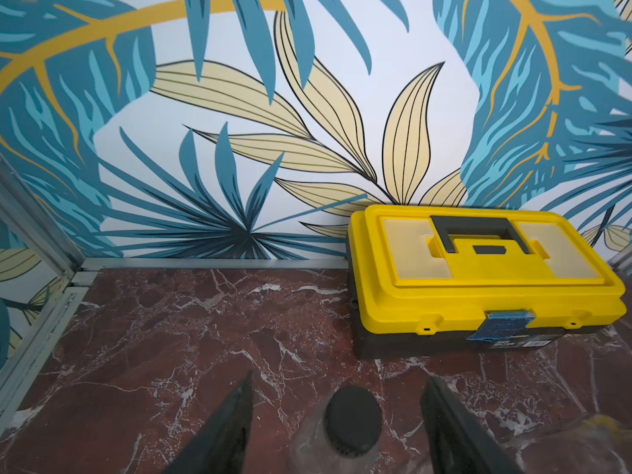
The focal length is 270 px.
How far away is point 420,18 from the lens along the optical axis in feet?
0.963

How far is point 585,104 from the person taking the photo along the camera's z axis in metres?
0.360

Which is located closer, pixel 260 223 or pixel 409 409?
pixel 409 409

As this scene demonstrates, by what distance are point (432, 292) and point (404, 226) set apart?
0.327 ft

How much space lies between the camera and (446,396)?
78 millimetres

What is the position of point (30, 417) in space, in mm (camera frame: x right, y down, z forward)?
(-345, 206, 358)

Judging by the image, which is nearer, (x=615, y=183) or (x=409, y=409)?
(x=409, y=409)

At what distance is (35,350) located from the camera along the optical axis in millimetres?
419

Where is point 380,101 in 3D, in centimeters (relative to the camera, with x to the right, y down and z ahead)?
(8.8, -17.2, 35.5)

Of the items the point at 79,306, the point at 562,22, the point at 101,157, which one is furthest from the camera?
the point at 79,306

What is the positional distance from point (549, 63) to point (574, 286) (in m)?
0.276

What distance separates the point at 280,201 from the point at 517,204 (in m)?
0.451

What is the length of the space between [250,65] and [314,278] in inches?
13.10

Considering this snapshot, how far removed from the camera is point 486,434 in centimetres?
6.5

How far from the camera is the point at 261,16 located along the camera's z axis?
11.54 inches

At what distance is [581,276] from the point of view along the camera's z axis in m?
0.323

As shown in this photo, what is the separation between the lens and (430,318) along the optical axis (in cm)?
30.5

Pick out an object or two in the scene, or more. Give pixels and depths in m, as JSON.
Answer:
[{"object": "black-capped bottle", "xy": [353, 420], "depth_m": 0.136}]
